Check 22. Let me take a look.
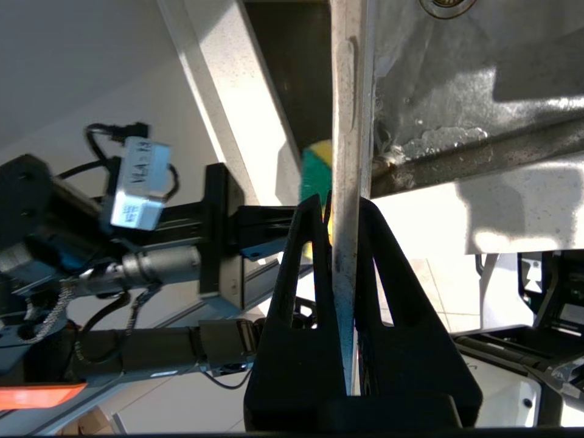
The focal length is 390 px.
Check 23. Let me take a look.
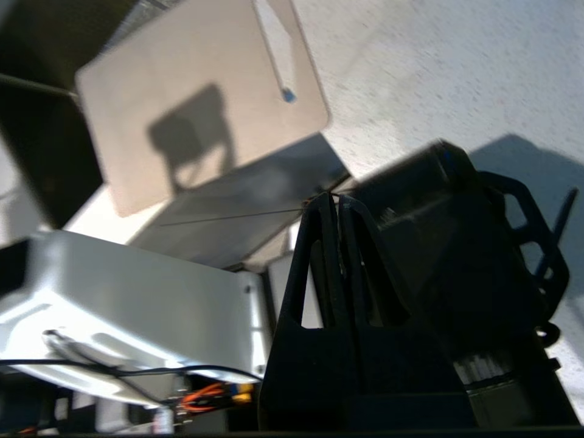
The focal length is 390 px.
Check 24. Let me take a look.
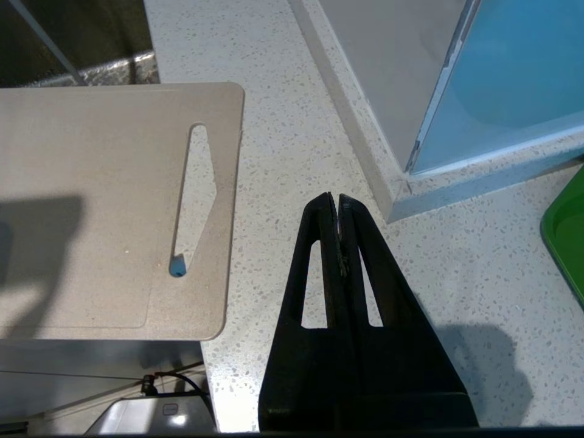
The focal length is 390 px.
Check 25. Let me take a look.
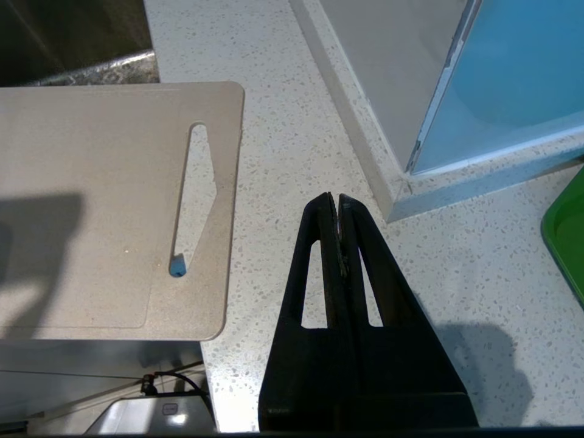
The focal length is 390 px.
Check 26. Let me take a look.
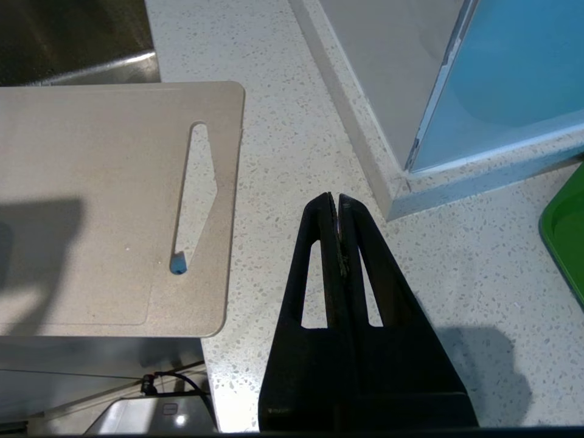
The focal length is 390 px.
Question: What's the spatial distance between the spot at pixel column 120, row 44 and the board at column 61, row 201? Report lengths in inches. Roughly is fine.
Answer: roughly 18 inches

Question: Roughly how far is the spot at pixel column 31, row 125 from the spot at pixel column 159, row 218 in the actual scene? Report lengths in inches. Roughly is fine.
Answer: Looks like 7 inches.

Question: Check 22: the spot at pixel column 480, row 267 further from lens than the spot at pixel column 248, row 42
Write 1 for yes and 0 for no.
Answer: 1

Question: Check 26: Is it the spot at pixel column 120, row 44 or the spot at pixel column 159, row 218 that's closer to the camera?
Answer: The spot at pixel column 159, row 218, by the look of it.

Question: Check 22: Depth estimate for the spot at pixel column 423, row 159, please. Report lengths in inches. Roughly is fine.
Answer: 29 inches from the camera.

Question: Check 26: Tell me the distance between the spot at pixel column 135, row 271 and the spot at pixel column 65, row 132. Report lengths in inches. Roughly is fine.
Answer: Around 7 inches.

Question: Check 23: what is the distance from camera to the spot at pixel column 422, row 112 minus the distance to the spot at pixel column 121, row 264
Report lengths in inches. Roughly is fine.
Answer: The spot at pixel column 422, row 112 is farther by 2 inches.

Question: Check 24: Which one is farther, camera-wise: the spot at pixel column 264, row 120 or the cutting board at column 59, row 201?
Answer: Farther: the spot at pixel column 264, row 120

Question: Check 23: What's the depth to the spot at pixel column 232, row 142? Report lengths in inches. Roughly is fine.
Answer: Close to 20 inches.

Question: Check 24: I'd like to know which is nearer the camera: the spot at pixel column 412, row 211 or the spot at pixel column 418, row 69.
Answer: It looks like the spot at pixel column 418, row 69 is nearer.

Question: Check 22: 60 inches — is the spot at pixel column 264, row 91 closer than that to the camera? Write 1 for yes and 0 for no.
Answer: 1

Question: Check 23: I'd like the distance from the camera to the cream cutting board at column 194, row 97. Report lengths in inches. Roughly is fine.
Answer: I'd say 22 inches.

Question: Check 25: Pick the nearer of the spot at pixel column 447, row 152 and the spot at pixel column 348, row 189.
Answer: the spot at pixel column 447, row 152

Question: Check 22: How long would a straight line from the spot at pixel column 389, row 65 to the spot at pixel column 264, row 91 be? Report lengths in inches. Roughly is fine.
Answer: The distance is about 10 inches.

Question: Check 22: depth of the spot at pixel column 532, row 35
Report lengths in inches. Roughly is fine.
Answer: That's 22 inches.

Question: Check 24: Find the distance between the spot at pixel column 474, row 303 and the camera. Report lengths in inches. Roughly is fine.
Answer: Roughly 12 inches from the viewpoint.

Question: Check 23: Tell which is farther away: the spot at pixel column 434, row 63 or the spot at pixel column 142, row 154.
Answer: The spot at pixel column 142, row 154 lies farther out.

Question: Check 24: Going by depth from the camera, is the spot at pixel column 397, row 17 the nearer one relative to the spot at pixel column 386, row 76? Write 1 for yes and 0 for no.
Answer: 1

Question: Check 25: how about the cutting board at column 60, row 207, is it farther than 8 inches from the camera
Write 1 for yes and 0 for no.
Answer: 1

